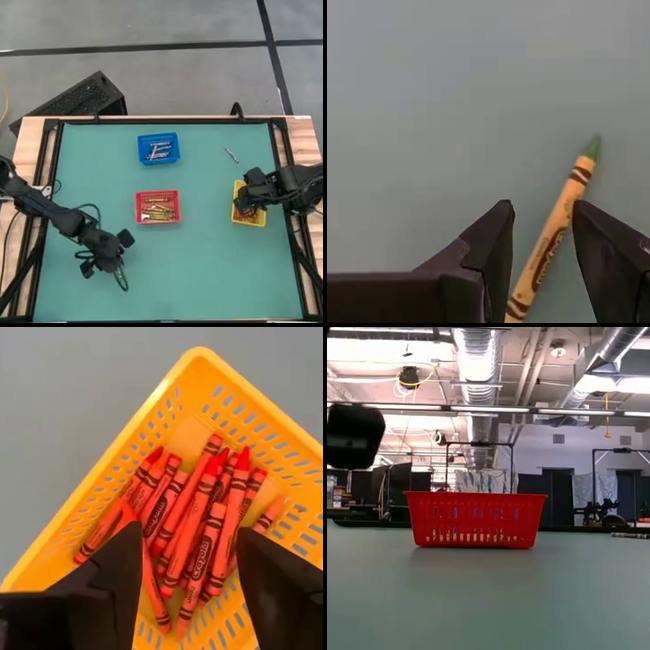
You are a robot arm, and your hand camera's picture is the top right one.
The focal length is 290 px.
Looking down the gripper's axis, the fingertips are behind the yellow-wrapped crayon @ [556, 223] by 17 millimeters.
